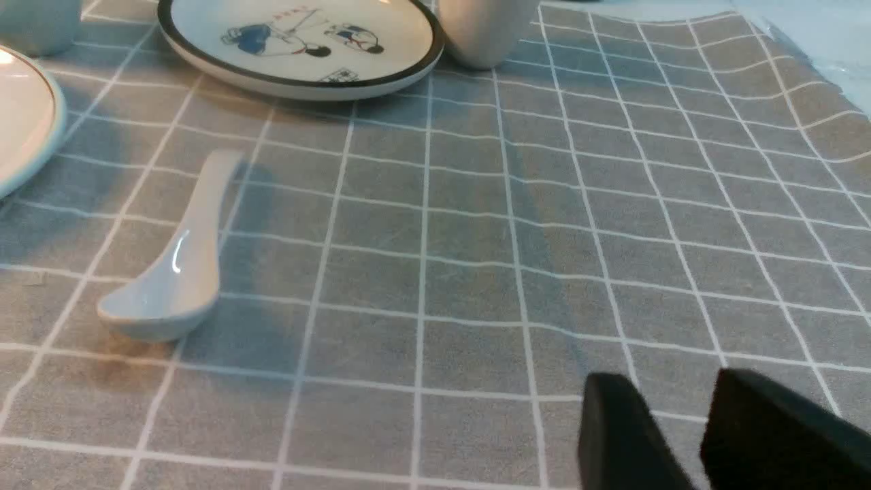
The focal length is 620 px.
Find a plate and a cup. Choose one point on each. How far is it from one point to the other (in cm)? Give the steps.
Plate: at (309, 50), depth ≈ 43.7 cm
Cup: at (485, 24), depth ≈ 43.7 cm
Offset in the image plane ≈ 12.5 cm
Depth offset = 43.7 − 43.7 = 0.0 cm
Distance = √(offset in the image plane² + depth offset²) = √(12.5² + 0.0²) = 12.5 cm
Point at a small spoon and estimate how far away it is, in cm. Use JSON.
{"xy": [155, 308], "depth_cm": 23.7}
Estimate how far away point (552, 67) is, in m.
0.502
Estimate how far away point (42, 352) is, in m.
0.239
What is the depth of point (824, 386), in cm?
30.2
